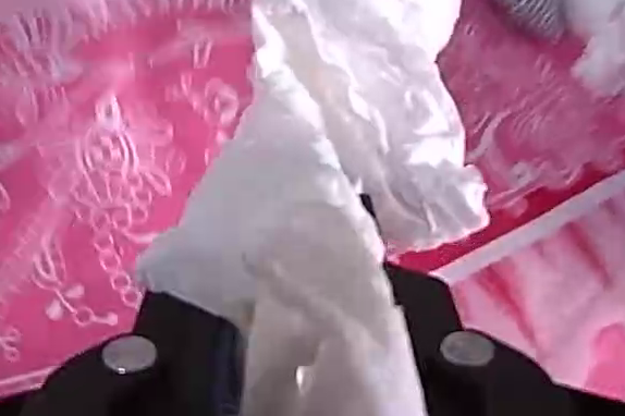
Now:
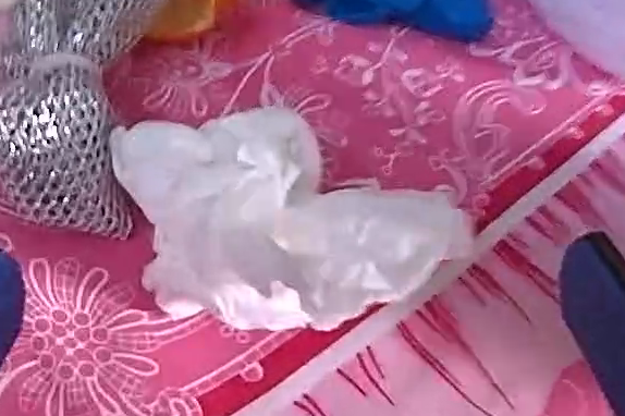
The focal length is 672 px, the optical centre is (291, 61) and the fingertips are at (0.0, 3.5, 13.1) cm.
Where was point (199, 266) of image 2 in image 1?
out of view
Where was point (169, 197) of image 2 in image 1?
[615, 13]
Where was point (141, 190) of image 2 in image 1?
[588, 7]
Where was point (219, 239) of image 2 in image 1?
out of view
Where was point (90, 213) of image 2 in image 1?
[547, 19]
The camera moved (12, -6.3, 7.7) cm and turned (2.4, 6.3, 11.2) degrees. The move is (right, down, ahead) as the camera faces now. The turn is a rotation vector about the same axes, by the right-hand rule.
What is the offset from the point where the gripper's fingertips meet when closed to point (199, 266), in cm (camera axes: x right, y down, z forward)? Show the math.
Same point in image 1: out of view, so can't triangulate
Depth ~ 14.3 cm
Right of the camera = (x - centre x) * depth / focal length = (199 - 291) * 14.3 / 672 = -2.0 cm
Down from the camera = (y - centre y) * depth / focal length = (266 - 61) * 14.3 / 672 = 4.4 cm
Offset = (right, down, depth) - fingertips = (-2.0, 4.4, 14.3) - (0.0, 3.5, 13.1) = (-2.0, 0.9, 1.2) cm
Between the fingers? maybe
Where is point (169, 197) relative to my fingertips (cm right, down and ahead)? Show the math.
Same point in image 1: (615, 13)
Lens distortion: too large to triangulate
Depth ~ 15.3 cm
Right of the camera ~ -2.9 cm
Down from the camera ~ 3.2 cm
Offset = (right, down, depth) - fingertips = (-2.9, 3.2, 15.3) - (0.0, 3.5, 13.1) = (-2.9, -0.3, 2.2) cm
Between the fingers? no
